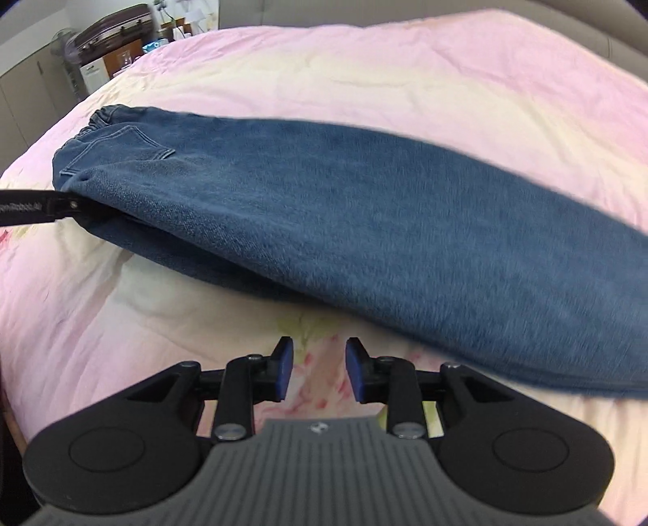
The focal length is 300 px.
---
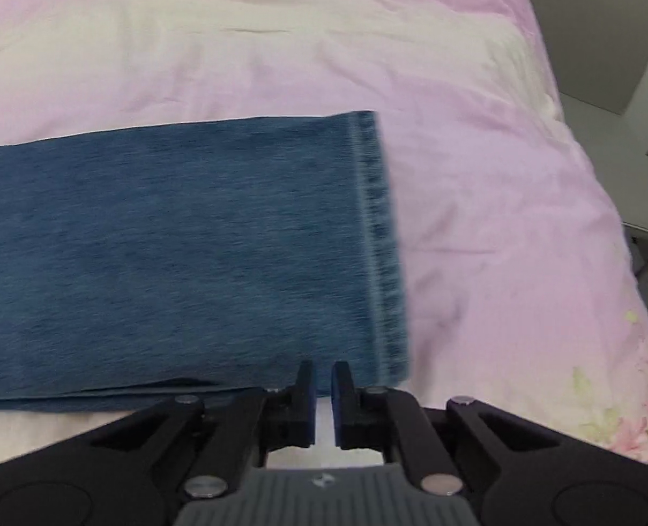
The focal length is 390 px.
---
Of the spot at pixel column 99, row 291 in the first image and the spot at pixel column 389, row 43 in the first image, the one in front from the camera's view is the spot at pixel column 99, row 291 in the first image.
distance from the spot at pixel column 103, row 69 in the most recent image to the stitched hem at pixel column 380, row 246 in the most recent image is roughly 33.2 centimetres
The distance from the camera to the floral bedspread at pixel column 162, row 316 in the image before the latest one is 20.6 centimetres.
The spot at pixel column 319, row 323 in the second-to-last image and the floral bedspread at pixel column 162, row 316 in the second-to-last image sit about 12.1 centimetres from each other.
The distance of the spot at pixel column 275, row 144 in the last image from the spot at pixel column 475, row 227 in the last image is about 15.3 centimetres.
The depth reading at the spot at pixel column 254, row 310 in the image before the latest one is 20.6 centimetres.
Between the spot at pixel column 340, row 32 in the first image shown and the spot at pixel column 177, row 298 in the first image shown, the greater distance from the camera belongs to the spot at pixel column 340, row 32 in the first image shown.
